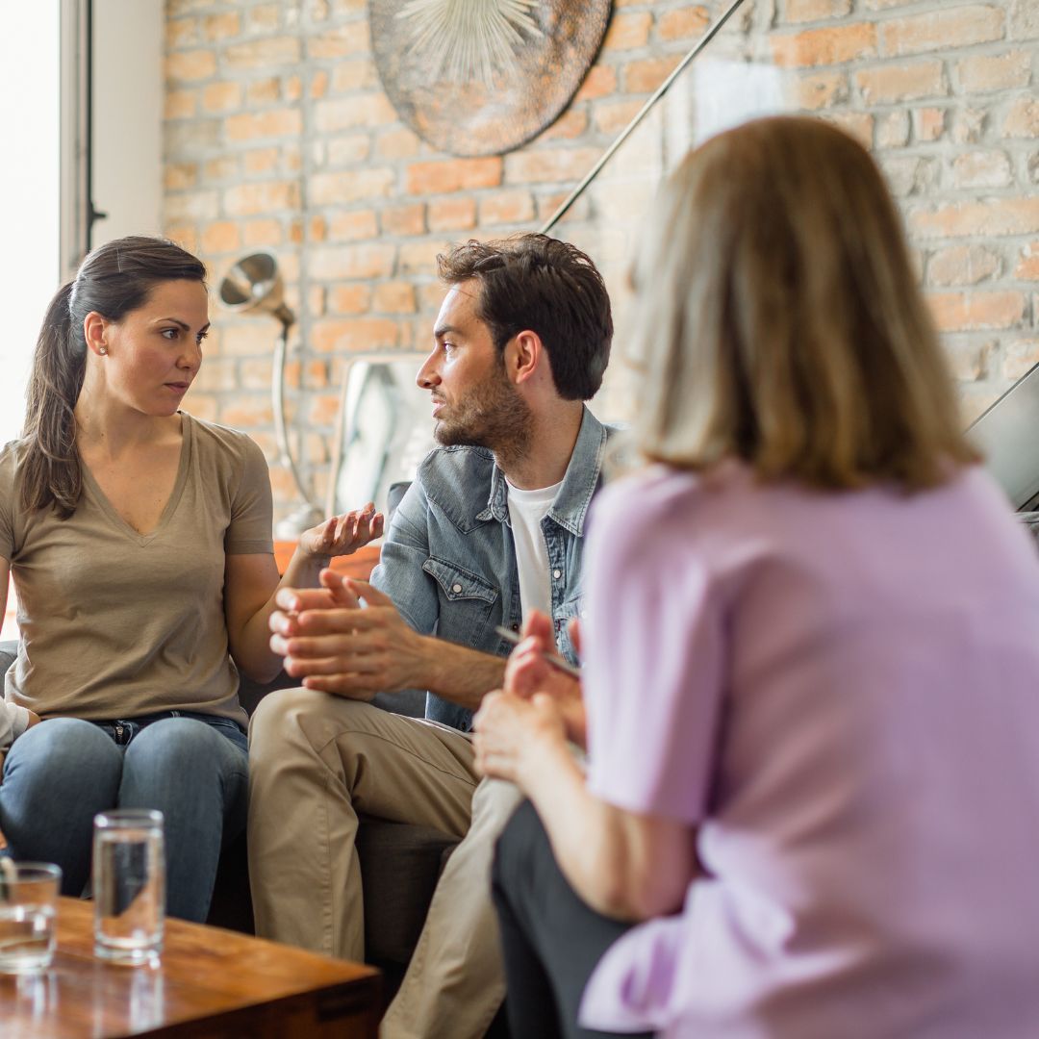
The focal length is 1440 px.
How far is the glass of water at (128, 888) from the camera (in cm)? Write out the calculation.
Opposite edges: (128, 809), (128, 965)
Real size ≈ 12.9 cm
Apparent size = 965 - 809 = 156 px
Distance from the camera = focal length × real size / apparent size = 1440 × 12.9 / 156 = 119.1 cm
